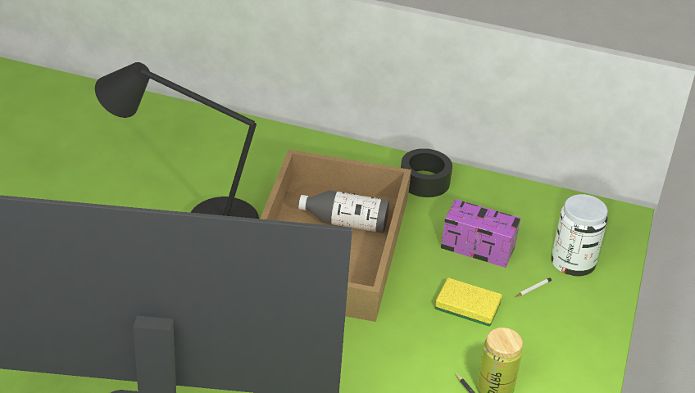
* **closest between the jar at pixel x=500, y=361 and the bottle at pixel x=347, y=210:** The jar
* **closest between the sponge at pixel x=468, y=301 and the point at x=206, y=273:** The point at x=206, y=273
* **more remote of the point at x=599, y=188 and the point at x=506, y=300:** The point at x=599, y=188
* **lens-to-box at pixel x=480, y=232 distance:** 2.32 metres
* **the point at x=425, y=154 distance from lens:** 2.55 metres
